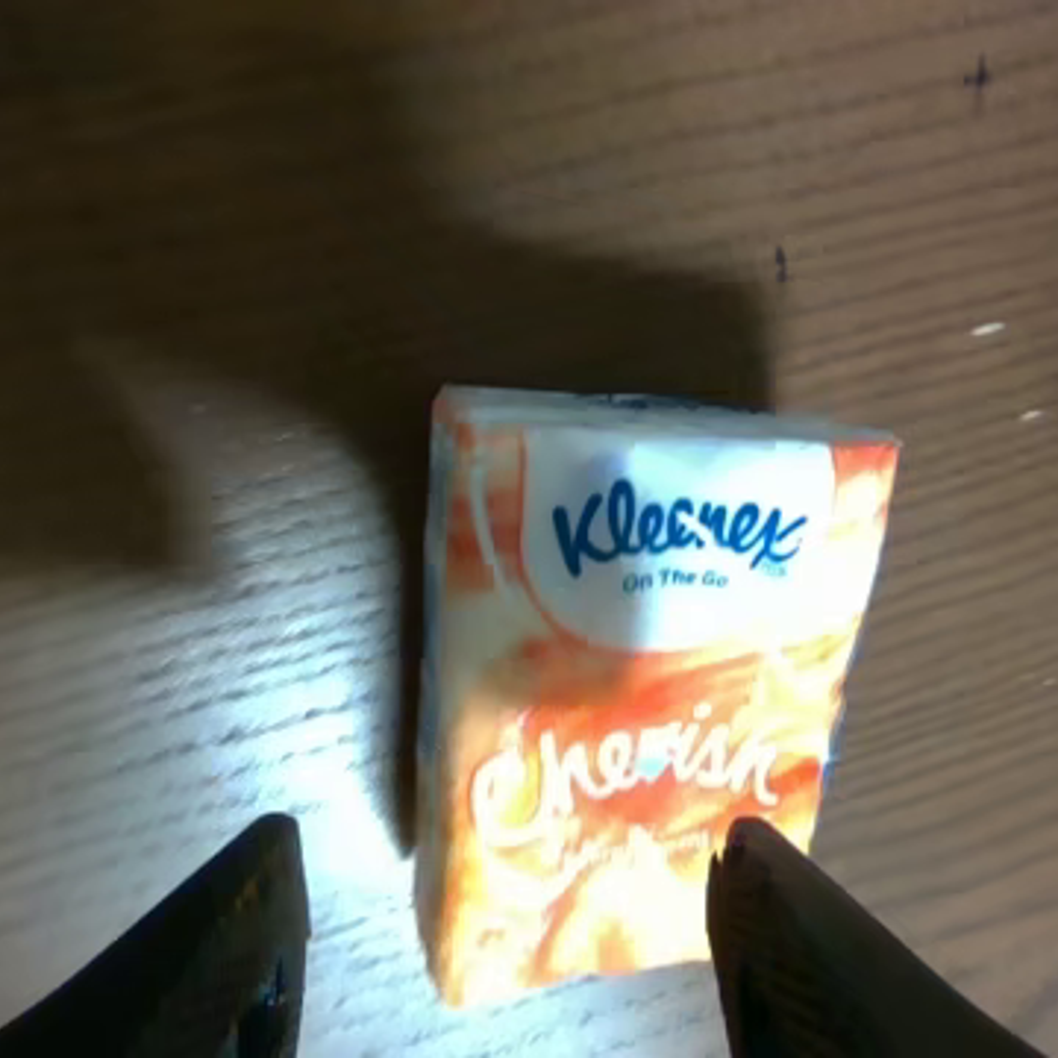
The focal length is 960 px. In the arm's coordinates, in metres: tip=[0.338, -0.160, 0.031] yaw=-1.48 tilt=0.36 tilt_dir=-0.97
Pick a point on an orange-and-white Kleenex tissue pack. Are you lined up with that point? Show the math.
Orange-and-white Kleenex tissue pack: at (659, 527)
Where the gripper would land: (460, 806)
Gap right in the picture: about 0.021 m
Gap up in the picture: about 0.032 m
Picture right, in the arm's axes = (cos(yaw), sin(yaw)) = (cos(-1.48), sin(-1.48)) = (0.091, -0.996)
Picture up, in the arm's axes = (-sin(yaw), cos(yaw)) = (0.996, 0.091)
Move = gap right * picture right + gap up * picture up = 0.021 * (0.091, -0.996) + 0.032 * (0.996, 0.091) = (0.034, -0.018) m
Target = tip + move = (0.338, -0.160) + (0.034, -0.018) = (0.372, -0.178) m
Distance to move = sqrt(0.034^2 + (-0.018)^2) = 0.038 m
Lined up (within 0.02 m)? 0.038 >= 0.02, so no
